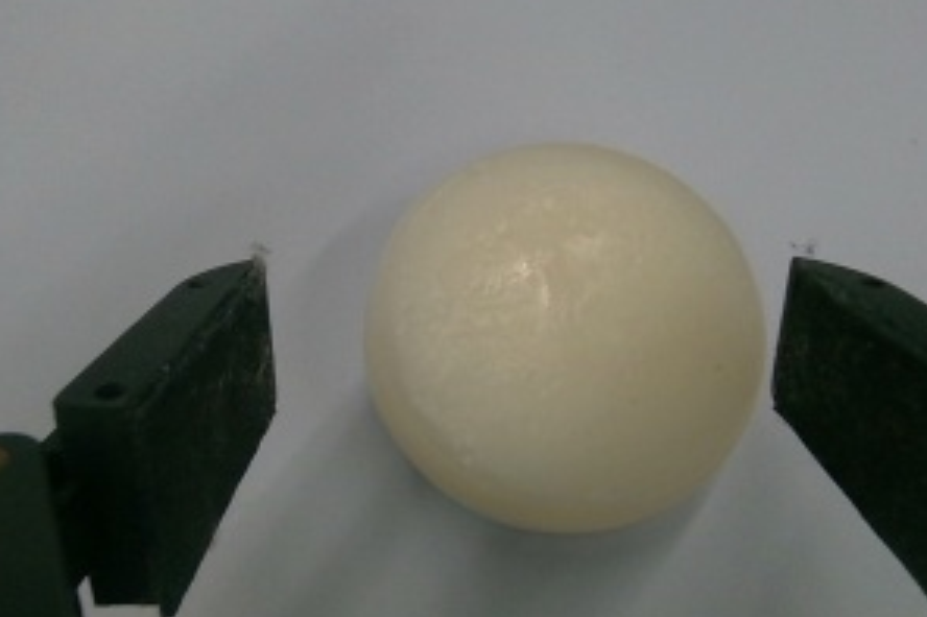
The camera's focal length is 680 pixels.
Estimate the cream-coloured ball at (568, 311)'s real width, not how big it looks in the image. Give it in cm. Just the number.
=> 6.1
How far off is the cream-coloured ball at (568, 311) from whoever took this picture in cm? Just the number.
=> 10.4
